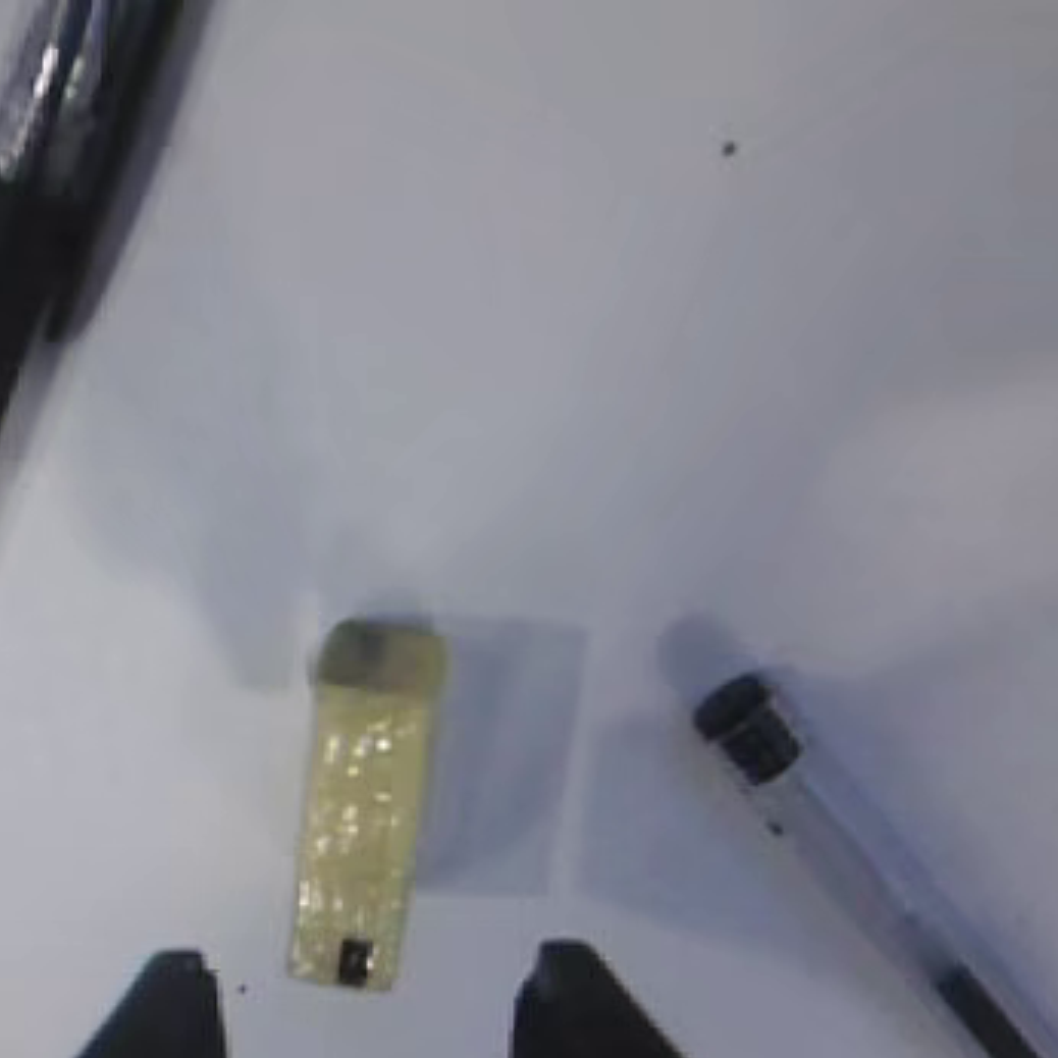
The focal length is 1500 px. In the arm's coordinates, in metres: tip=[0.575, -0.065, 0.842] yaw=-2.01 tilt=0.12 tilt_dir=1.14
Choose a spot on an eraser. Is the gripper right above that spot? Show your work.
Eraser: at (371, 805)
Where the gripper would land: (385, 831)
Error right in the image ~ -0.001 m
Error up in the image ~ 0.003 m
Image right, in the arm's axes = (cos(yaw), sin(yaw)) = (cos(-2.01), sin(-2.01)) = (-0.425, -0.905)
Image up, in the arm's axes = (-sin(yaw), cos(yaw)) = (0.905, -0.425)
Move = error right * image right + error up * image up = -0.001 * (-0.425, -0.905) + 0.003 * (0.905, -0.425) = (0.003, 0.000) m
Goal = tip + move = (0.575, -0.065) + (0.003, 0.000) = (0.578, -0.065) m
Length of the move = sqrt(0.003**2 + 0.000**2) = 0.003 m
Lined up (within 0.02 m)? 0.003 < 0.02, so yes
